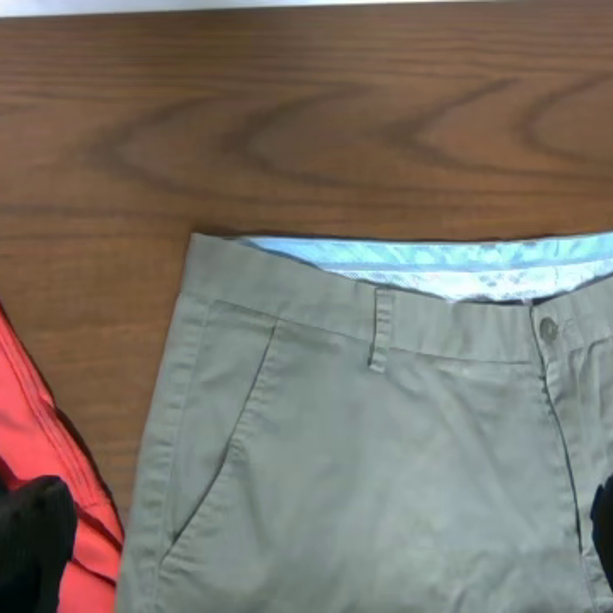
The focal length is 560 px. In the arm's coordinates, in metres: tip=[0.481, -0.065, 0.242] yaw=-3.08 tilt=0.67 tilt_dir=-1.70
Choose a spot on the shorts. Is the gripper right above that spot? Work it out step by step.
Shorts: at (469, 460)
Spot straight below the gripper: (273, 444)
Offset right in the picture ≈ 0.124 m
Offset up in the picture ≈ -0.010 m
Picture right, in the arm's axes = (cos(yaw), sin(yaw)) = (cos(-3.08), sin(-3.08)) = (-0.998, -0.062)
Picture up, in the arm's axes = (-sin(yaw), cos(yaw)) = (0.062, -0.998)
Move = offset right × picture right + offset up × picture up = 0.124 × (-0.998, -0.062) + (-0.010) × (0.062, -0.998) = (-0.124, 0.002) m
New position = tip + move = (0.481, -0.065) + (-0.124, 0.002) = (0.357, -0.063) m
Length of the move = √((-0.124)² + 0.002²) = 0.124 m
Lined up (within 0.02 m)? 0.124 ≥ 0.02, so no
